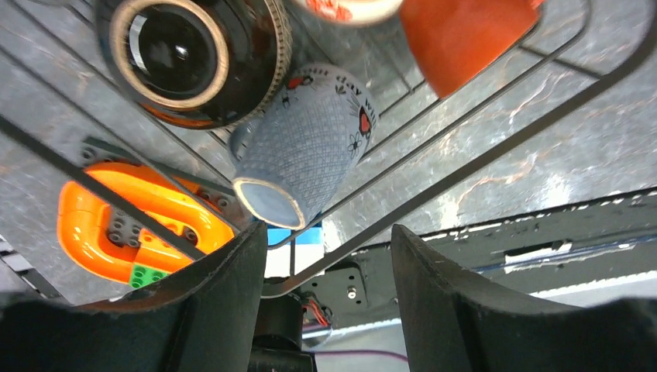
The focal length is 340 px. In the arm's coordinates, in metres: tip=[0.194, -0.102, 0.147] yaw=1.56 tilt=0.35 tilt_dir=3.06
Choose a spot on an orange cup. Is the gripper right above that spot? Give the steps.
Orange cup: pixel (462, 32)
Spot straight below the gripper: (327, 183)
Gap right in the image ~ 0.068 m
Gap up in the image ~ 0.074 m
Image right, in the arm's axes = (cos(yaw), sin(yaw)) = (cos(1.56), sin(1.56)) = (0.011, 1.000)
Image up, in the arm's axes = (-sin(yaw), cos(yaw)) = (-1.000, 0.011)
Move = gap right * image right + gap up * image up = 0.068 * (0.011, 1.000) + 0.074 * (-1.000, 0.011) = (-0.073, 0.069) m
New position = tip + move = (0.194, -0.102) + (-0.073, 0.069) = (0.121, -0.033) m
Distance to move = sqrt((-0.073)**2 + 0.069**2) = 0.100 m
Lined up (within 0.02 m)? 0.100 >= 0.02, so no
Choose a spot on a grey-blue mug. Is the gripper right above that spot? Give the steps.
Grey-blue mug: pixel (297, 150)
Spot straight below the gripper: (327, 183)
Gap right in the image ~ -0.015 m
Gap up in the image ~ 0.019 m
Image right, in the arm's axes = (cos(yaw), sin(yaw)) = (cos(1.56), sin(1.56)) = (0.011, 1.000)
Image up, in the arm's axes = (-sin(yaw), cos(yaw)) = (-1.000, 0.011)
Move = gap right * image right + gap up * image up = -0.015 * (0.011, 1.000) + 0.019 * (-1.000, 0.011) = (-0.019, -0.015) m
New position = tip + move = (0.194, -0.102) + (-0.019, -0.015) = (0.175, -0.117) m
Distance to move = sqrt((-0.019)**2 + (-0.015)**2) = 0.024 m
Lined up (within 0.02 m)? 0.024 >= 0.02, so no
